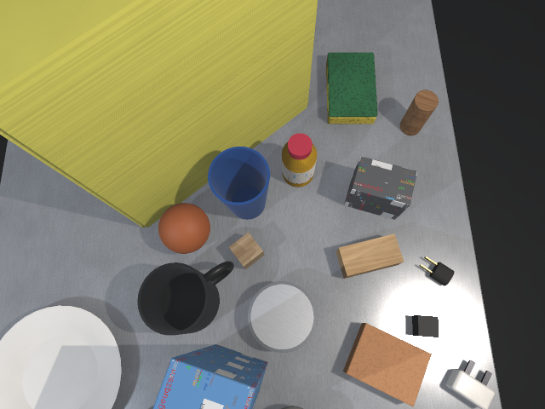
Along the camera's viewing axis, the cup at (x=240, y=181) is 21.7 inches out.
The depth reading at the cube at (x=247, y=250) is 20.4 inches.
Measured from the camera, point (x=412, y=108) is 21.1 inches away.
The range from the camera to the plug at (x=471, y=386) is 18.5 inches.
